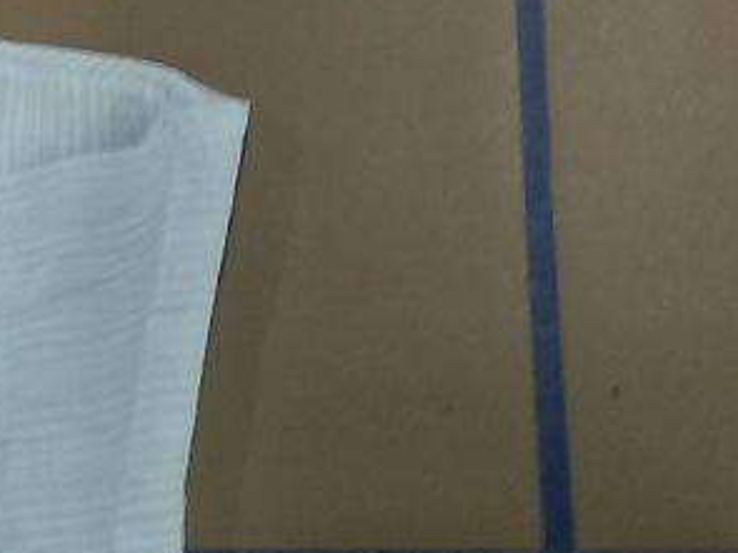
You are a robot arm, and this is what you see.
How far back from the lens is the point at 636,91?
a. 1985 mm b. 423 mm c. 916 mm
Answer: b. 423 mm
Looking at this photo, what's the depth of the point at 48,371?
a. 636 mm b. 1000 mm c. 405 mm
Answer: c. 405 mm
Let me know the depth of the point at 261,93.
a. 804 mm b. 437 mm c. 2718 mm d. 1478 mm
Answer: b. 437 mm
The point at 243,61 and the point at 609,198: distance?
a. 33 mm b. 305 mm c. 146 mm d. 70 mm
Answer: c. 146 mm
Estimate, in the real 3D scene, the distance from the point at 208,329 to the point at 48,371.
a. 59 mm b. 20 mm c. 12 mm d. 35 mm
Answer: a. 59 mm
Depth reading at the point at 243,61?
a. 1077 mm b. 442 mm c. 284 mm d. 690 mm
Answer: b. 442 mm
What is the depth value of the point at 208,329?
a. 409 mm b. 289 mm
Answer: a. 409 mm
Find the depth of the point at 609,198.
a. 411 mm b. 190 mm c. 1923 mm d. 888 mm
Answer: a. 411 mm
